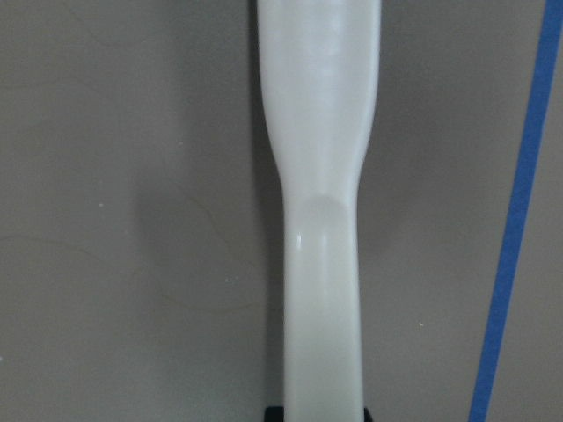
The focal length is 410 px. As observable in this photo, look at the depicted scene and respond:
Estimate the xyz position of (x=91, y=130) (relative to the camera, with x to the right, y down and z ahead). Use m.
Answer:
(-0.088, -0.037, 0.188)

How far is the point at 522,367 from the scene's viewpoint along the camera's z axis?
0.22 m

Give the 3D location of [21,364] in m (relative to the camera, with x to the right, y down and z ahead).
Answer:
(-0.136, 0.081, 0.211)

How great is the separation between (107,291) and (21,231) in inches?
1.96

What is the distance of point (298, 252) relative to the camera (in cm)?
12.5

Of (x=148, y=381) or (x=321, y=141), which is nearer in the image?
(x=321, y=141)

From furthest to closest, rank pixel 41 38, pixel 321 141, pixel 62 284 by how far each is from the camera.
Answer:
pixel 62 284 → pixel 41 38 → pixel 321 141

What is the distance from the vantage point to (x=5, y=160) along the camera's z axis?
0.622ft

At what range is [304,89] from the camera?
0.13 metres

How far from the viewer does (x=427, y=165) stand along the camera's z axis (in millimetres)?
199

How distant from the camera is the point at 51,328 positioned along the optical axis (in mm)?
207

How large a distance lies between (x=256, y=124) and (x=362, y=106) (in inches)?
2.65

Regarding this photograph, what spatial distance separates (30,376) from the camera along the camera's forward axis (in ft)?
0.70

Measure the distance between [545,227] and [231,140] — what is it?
0.17m

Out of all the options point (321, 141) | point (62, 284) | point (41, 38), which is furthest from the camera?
point (62, 284)

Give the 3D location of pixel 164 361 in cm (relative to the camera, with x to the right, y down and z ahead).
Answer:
(-6.2, 8.0, 21.4)

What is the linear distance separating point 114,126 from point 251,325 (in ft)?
0.39

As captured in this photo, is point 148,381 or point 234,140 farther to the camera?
point 148,381

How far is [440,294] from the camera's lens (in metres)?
0.21

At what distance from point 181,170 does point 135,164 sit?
2.2 centimetres

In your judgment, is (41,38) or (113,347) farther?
(113,347)

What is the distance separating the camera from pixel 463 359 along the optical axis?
0.22m

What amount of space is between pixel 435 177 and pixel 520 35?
75mm
